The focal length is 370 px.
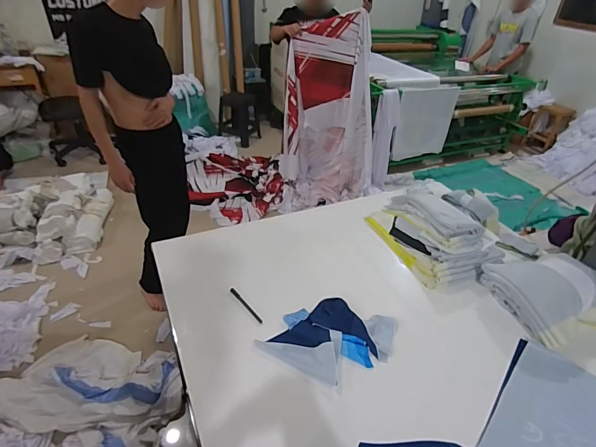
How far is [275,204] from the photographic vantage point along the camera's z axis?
295.1cm

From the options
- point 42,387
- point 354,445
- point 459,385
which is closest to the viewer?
point 354,445

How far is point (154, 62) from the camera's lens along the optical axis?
1723 mm

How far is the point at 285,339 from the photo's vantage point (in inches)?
35.52

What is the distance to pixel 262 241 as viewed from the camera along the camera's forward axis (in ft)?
4.03

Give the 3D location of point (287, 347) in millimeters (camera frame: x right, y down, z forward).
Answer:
(-24, 300, 884)

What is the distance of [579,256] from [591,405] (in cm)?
65.9

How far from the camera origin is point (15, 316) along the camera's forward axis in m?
2.00

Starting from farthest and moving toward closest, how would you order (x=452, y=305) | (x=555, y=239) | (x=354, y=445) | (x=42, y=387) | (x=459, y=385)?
(x=42, y=387) > (x=555, y=239) > (x=452, y=305) > (x=459, y=385) > (x=354, y=445)

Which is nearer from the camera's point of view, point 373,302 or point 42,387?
point 373,302

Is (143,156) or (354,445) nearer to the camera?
(354,445)

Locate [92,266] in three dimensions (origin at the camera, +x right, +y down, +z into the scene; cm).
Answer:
(-126.6, 26.9, 234.7)

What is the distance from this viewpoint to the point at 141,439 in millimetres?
1510

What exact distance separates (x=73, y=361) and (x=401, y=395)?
165.1cm

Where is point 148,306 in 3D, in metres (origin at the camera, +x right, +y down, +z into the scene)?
(-0.820, 0.462, 2.080)

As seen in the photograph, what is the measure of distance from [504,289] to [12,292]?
98.02 inches

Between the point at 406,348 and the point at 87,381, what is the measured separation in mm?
1493

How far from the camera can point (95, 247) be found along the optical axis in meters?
2.45

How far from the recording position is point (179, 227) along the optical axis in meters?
2.09

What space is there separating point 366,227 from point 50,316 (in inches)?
70.58

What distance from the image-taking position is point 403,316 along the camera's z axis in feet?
3.21

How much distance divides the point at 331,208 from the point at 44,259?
197.3 cm
